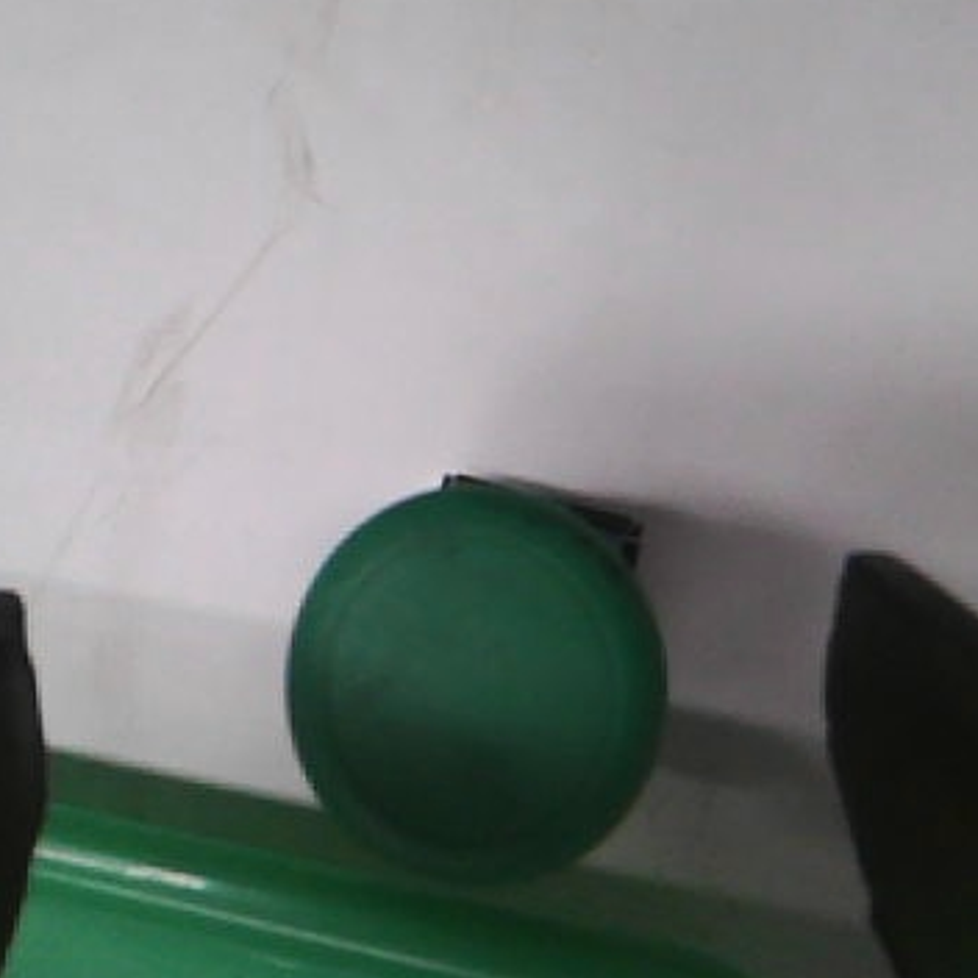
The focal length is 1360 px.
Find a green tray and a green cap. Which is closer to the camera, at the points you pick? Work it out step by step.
Green tray: pixel (170, 904), depth: about 18.5 cm
Green cap: pixel (473, 676), depth: about 13.8 cm
Compare the depths: 13.8 < 18.5
Answer: green cap
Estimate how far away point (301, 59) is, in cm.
23.2
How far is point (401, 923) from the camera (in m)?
0.180
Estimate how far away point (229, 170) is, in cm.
23.0
